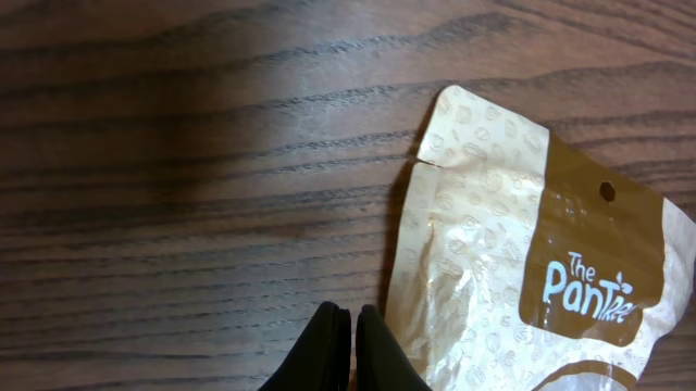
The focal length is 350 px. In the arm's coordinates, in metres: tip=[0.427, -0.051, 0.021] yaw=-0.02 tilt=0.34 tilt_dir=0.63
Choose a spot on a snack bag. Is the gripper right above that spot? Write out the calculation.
Snack bag: at (539, 288)
Going straight down, the gripper lands at: (324, 273)
Error right in the image: about 0.070 m
Error up in the image: about -0.004 m
Image right, in the arm's axes = (cos(yaw), sin(yaw)) = (cos(-0.02), sin(-0.02)) = (1.000, -0.020)
Image up, in the arm's axes = (-sin(yaw), cos(yaw)) = (0.020, 1.000)
Move = error right * image right + error up * image up = 0.070 * (1.000, -0.020) + (-0.004) * (0.020, 1.000) = (0.070, -0.005) m
New position = tip + move = (0.427, -0.051) + (0.070, -0.005) = (0.497, -0.056) m
Length of the move = sqrt(0.070^2 + (-0.005)^2) = 0.070 m
Lined up (within 0.02 m)? 0.070 >= 0.02, so no
